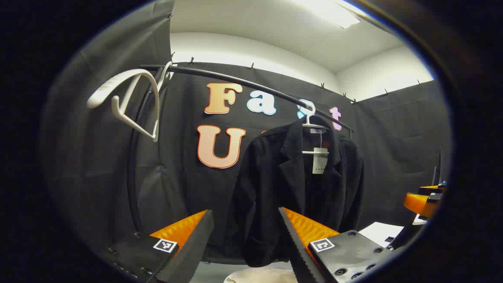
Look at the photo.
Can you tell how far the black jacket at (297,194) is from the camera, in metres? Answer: 0.345 meters
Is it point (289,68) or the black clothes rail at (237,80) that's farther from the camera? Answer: Point (289,68)
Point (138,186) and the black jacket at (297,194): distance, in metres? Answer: 0.818 meters
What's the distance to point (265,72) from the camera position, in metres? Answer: 1.123 meters
